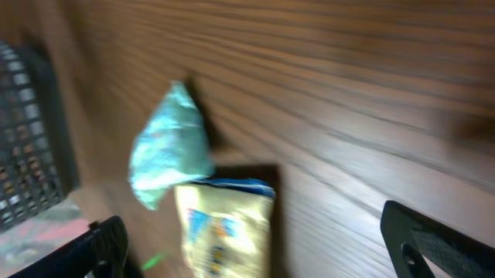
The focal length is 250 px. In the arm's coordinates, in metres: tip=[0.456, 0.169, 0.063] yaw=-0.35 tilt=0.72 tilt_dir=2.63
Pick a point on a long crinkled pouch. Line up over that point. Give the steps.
Long crinkled pouch: pixel (171, 161)
Where the gripper would land: (327, 166)
Gap right in the image ≈ -0.110 m
Gap up in the image ≈ -0.017 m
Image right, in the arm's axes = (cos(yaw), sin(yaw)) = (cos(-0.35), sin(-0.35)) = (0.939, -0.343)
Image up, in the arm's axes = (-sin(yaw), cos(yaw)) = (0.343, 0.939)
Move = gap right × image right + gap up × image up = -0.110 × (0.939, -0.343) + (-0.017) × (0.343, 0.939) = (-0.109, 0.022) m
New position = tip + move = (0.456, 0.169) + (-0.109, 0.022) = (0.347, 0.191) m
Distance to move = √((-0.109)² + 0.022²) = 0.111 m
Lined up before moving (within 0.02 m)? 0.111 ≥ 0.02, so no
